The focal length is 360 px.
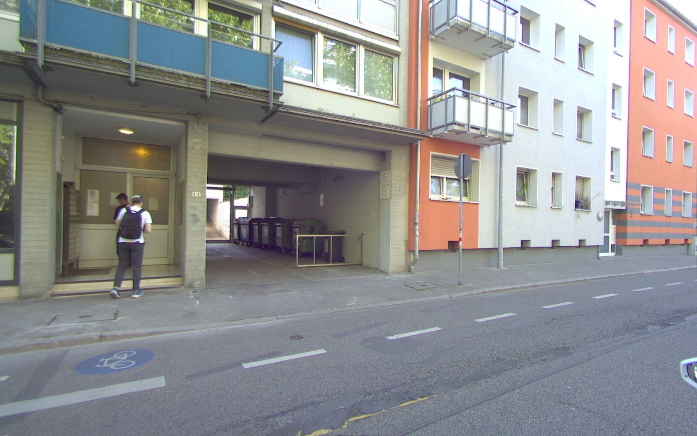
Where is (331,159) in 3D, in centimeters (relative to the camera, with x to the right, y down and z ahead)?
(-52, -160, 970)

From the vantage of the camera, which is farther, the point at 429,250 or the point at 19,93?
the point at 429,250

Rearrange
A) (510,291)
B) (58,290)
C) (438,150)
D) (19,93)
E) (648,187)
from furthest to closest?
(648,187) > (438,150) > (510,291) > (58,290) > (19,93)

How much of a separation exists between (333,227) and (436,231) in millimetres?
3632

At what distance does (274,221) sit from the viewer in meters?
15.0

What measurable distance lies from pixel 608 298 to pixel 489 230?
463cm

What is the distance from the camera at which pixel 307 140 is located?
9.41 m

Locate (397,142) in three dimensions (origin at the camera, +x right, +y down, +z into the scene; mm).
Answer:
(1317, -2122, 10176)

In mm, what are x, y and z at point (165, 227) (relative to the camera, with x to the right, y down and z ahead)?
(-4897, 183, 9439)

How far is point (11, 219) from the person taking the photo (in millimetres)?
6087

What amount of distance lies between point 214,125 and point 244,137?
70 centimetres

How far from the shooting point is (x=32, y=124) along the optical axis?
242 inches

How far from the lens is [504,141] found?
12.3m

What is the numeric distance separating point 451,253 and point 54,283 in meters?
9.87

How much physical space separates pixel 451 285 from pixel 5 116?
364 inches

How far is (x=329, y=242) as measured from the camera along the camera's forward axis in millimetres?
11494

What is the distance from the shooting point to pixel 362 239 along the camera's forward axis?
37.8 feet

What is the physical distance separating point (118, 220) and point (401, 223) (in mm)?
6846

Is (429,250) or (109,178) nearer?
(109,178)

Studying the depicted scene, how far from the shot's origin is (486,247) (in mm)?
12204

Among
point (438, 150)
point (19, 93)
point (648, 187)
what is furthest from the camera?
point (648, 187)

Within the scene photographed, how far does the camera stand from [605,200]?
52.0 ft

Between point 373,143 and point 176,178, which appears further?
point 373,143
